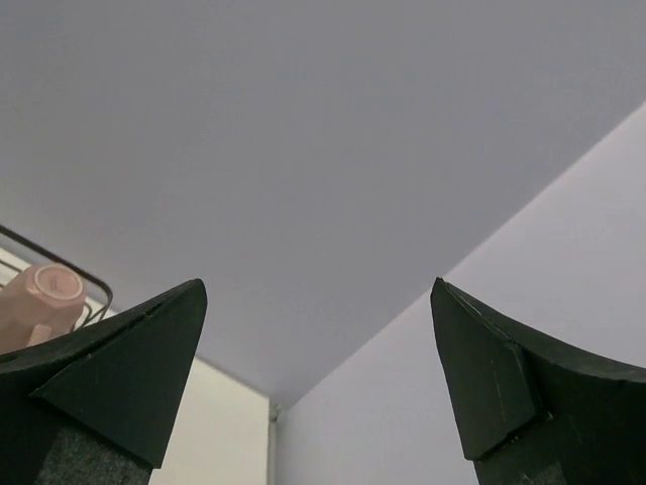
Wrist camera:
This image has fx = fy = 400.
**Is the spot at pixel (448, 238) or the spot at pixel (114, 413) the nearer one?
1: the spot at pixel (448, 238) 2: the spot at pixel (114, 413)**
2

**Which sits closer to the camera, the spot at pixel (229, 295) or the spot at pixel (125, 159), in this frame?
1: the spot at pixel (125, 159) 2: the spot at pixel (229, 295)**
1

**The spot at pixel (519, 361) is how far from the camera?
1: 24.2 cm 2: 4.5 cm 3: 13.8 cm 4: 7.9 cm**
4

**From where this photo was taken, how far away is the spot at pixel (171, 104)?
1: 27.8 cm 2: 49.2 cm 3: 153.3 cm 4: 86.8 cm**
2

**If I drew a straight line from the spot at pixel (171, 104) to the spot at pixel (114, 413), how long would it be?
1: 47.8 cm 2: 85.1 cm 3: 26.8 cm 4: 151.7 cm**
1

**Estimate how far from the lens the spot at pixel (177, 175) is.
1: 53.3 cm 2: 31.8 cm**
1

